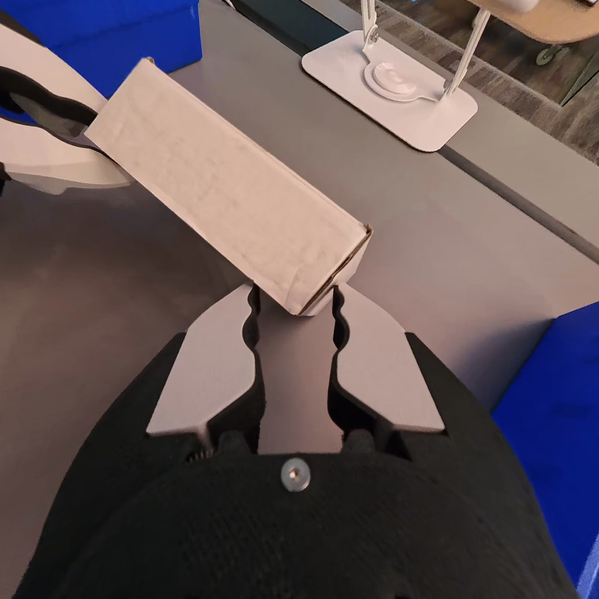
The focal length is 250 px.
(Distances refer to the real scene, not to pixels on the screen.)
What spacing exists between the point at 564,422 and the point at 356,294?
15.1cm

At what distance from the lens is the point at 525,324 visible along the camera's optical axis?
0.24 m

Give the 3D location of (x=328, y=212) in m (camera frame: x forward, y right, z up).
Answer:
(0.116, 0.013, 0.040)

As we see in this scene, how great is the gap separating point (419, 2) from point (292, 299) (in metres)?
3.41

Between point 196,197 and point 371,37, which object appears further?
point 371,37

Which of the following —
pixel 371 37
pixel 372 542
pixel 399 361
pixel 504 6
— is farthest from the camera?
pixel 371 37

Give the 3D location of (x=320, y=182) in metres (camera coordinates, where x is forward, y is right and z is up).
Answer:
(0.273, 0.023, 0.127)

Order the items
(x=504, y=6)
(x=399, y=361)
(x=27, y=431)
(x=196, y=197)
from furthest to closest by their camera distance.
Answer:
(x=504, y=6)
(x=27, y=431)
(x=196, y=197)
(x=399, y=361)

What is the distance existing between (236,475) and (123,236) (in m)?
0.24

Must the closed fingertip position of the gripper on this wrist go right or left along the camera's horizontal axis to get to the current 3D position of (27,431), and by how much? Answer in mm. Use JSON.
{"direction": "left", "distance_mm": 174}

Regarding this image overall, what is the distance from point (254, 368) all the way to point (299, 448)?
0.13 meters

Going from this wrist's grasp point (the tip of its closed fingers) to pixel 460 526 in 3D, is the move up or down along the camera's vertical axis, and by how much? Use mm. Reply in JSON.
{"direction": "down", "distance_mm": 46}

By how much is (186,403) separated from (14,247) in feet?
0.82

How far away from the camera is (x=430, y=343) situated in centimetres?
22.3

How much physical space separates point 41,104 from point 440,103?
43.2 centimetres

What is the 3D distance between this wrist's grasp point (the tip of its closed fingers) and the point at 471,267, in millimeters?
214

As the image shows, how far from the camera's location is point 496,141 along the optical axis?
0.34 meters

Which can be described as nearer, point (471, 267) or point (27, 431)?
point (27, 431)

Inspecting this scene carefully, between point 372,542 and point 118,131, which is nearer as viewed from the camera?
point 372,542

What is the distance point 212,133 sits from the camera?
4.92 inches

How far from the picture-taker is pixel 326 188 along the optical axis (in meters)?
0.27

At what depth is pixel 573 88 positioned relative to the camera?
74.46 inches

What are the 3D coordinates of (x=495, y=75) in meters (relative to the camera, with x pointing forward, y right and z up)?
(1.854, 1.444, 1.656)

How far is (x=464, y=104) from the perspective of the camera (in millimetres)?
358

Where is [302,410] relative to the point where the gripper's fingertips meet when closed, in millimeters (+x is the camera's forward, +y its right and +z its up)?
(44, 4, -90)

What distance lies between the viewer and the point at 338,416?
0.07 meters

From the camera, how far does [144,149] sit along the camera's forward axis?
0.424ft
